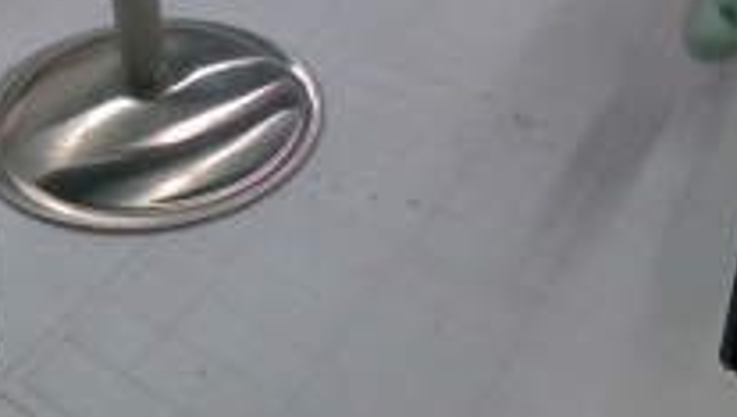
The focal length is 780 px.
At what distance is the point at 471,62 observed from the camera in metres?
0.371

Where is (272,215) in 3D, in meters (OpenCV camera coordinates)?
(-0.036, 0.002, 0.287)

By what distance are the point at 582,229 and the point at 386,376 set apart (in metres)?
0.100

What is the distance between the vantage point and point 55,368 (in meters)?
0.232

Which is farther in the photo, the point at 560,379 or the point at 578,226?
the point at 578,226

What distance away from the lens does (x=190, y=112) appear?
315mm

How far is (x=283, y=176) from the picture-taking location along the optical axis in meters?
0.301

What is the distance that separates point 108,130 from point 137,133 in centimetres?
1.2

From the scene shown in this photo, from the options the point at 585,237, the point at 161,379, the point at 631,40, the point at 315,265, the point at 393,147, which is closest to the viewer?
the point at 161,379

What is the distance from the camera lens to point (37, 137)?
0.982ft

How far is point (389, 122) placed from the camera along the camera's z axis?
0.332 m

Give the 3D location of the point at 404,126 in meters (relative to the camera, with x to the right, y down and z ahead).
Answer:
(0.014, -0.035, 0.331)

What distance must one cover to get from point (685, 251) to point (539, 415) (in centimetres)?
9.4

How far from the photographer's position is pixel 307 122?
1.064 feet

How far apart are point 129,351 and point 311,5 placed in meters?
0.228

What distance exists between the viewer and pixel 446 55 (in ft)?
1.225

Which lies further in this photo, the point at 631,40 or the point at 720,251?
the point at 631,40

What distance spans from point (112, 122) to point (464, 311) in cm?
15.8

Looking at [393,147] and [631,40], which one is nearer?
[393,147]

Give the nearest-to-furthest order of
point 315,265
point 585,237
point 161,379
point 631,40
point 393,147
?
point 161,379 → point 315,265 → point 585,237 → point 393,147 → point 631,40

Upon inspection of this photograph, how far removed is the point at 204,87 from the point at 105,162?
0.060 m

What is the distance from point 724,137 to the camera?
341 millimetres

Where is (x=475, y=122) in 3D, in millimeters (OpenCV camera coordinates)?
(44, -37, 336)
